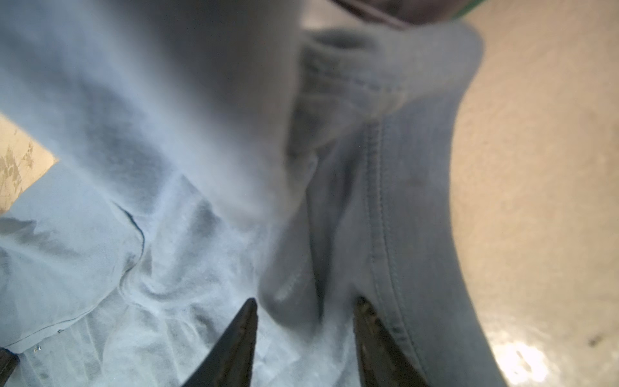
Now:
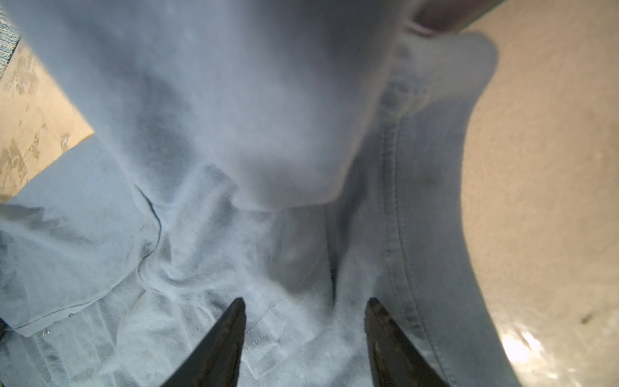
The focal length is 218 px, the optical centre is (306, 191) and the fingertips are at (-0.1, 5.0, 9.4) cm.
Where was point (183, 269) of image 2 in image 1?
[164, 282]
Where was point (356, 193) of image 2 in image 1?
[342, 197]
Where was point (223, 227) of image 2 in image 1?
[204, 237]
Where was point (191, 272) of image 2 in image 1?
[173, 286]
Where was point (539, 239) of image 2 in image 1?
[539, 251]
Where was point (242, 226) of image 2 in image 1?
[226, 236]
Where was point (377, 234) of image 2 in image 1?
[362, 239]
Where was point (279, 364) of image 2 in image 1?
[265, 385]
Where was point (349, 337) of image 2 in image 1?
[337, 354]
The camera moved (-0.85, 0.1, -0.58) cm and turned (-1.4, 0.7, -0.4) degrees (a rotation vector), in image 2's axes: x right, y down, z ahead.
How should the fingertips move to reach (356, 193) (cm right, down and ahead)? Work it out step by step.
Match in image 1: (342, 197)
Lens distortion: small
With the camera's turn undone = (342, 197) rotated by (1.4, -0.7, 0.4) degrees = (339, 192)
Shift in x = 339 - 356 = -17 px
Pixels from centre = 339 - 306 = 33 px
Depth = (focal length * move right - pixels from centre * move ahead) / shift = (218 * (-0.85) - 33 * (-0.58)) / (-17) = (-185.3 - (-19.14)) / (-17) = -166.16 / (-17) = 9.8 cm
Right of the camera = (x - centre x) * depth / focal length = (356 - 306) * 9.8 / 218 = 2.2 cm
Down from the camera = (y - centre y) * depth / focal length = (193 - 191) * 9.8 / 218 = 0.1 cm
Offset = (right, down, depth) - fingertips = (2.2, 0.1, 9.8) - (-0.1, 5.0, 9.4) = (2.3, -4.9, 0.4) cm
Is that point where the fingertips would close? no
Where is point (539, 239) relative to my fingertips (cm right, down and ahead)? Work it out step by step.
Match in image 1: (539, 251)
Lens distortion: small
With the camera's turn undone = (539, 251) rotated by (1.4, -0.7, 0.4) degrees = (532, 246)
Shift in x = 532 - 539 = -7 px, too small to triangulate
Depth by eye ~ 7.8 cm
Right of the camera = (x - centre x) * depth / focal length = (539 - 306) * 7.8 / 218 = 8.3 cm
Down from the camera = (y - centre y) * depth / focal length = (239 - 191) * 7.8 / 218 = 1.7 cm
Offset = (right, down, depth) - fingertips = (8.3, 1.7, 7.8) - (-0.1, 5.0, 9.4) = (8.4, -3.3, -1.6) cm
Is that point where the fingertips would close? no
